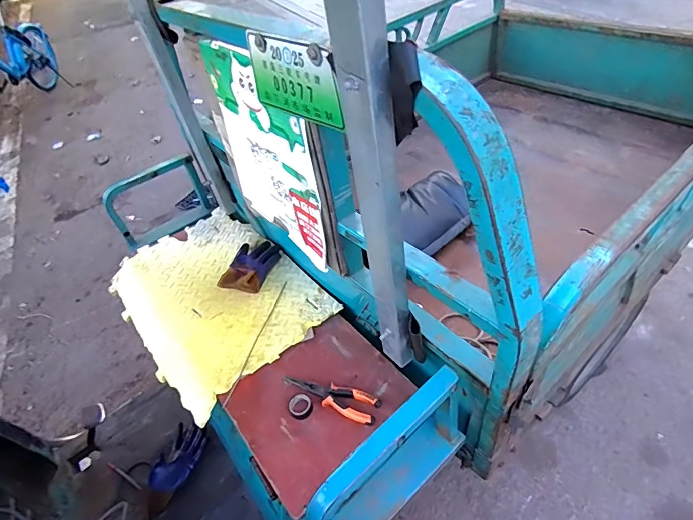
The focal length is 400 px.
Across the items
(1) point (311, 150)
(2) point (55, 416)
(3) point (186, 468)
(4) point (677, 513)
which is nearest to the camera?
(1) point (311, 150)

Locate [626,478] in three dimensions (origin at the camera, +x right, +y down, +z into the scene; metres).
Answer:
(0.914, 0.713, 1.287)

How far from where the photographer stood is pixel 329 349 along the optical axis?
0.848 meters

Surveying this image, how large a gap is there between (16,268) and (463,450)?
248.0 centimetres

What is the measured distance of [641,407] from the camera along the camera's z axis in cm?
144.5

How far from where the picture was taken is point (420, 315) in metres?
0.648

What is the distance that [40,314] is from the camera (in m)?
1.954

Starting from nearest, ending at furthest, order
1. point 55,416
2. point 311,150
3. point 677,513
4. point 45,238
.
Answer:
point 311,150 → point 677,513 → point 55,416 → point 45,238

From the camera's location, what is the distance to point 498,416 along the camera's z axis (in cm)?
59.5

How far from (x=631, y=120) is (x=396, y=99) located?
1.619 meters

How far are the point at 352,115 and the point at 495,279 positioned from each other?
23.1 centimetres

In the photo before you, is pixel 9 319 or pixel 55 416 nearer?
pixel 55 416

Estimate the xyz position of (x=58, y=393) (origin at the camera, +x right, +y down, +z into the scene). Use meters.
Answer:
(-1.182, 0.549, 1.666)

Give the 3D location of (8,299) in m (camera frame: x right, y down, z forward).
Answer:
(-1.697, 0.197, 2.046)

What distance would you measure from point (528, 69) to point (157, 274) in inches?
67.31

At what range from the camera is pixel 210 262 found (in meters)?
1.085

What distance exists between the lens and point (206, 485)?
1.069m

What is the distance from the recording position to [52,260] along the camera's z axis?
88.20 inches

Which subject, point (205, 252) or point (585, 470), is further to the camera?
point (585, 470)

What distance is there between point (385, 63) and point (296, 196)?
368 mm

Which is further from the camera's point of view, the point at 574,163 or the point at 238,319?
the point at 574,163

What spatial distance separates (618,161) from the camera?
1.365 meters

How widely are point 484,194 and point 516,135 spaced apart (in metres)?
1.315
